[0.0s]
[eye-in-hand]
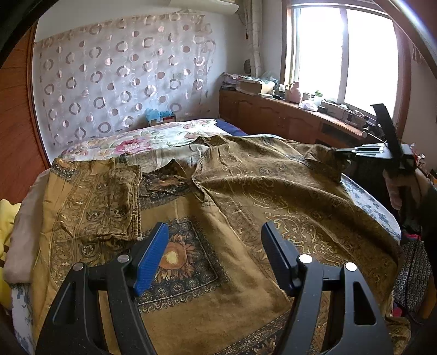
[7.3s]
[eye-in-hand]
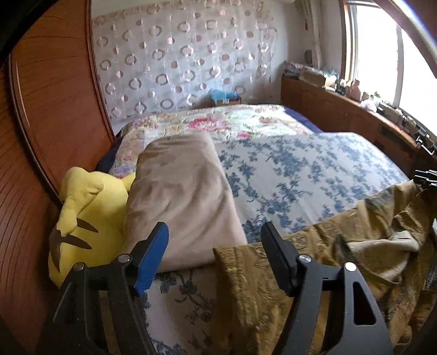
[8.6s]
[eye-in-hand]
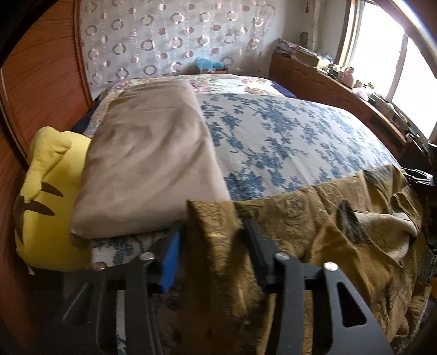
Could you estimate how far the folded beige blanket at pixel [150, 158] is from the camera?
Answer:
Roughly 143 millimeters from the viewpoint.
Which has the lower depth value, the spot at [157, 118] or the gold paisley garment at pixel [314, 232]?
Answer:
The gold paisley garment at pixel [314, 232] is nearer the lens.
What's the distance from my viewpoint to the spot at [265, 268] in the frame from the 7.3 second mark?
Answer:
The depth is 142 millimeters.
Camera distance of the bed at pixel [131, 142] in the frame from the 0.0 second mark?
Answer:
The camera is 1071 millimeters from the bed at pixel [131, 142] in the frame from the 0.0 second mark.
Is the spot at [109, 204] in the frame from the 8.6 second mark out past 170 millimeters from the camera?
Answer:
nope
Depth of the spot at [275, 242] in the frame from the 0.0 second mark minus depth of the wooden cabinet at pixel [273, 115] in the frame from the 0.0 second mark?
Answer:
-1410 millimeters, approximately.
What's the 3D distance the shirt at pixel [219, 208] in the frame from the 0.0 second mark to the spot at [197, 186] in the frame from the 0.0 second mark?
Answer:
~47 millimeters
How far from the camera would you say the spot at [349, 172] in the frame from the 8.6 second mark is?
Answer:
Roughly 185 millimeters from the viewpoint.
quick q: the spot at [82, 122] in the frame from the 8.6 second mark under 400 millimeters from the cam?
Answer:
nope
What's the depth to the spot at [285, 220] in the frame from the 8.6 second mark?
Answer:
About 121 millimeters from the camera.
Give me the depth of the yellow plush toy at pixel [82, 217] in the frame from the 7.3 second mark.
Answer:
The yellow plush toy at pixel [82, 217] in the frame from the 7.3 second mark sits about 312 millimeters away.
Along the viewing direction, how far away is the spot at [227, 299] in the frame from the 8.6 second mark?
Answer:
79 millimeters from the camera.
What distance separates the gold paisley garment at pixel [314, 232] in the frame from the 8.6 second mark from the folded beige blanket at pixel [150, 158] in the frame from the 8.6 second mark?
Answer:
About 154 millimeters, straight-line.
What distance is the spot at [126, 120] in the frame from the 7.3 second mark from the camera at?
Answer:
It's roughly 1729 millimeters from the lens.
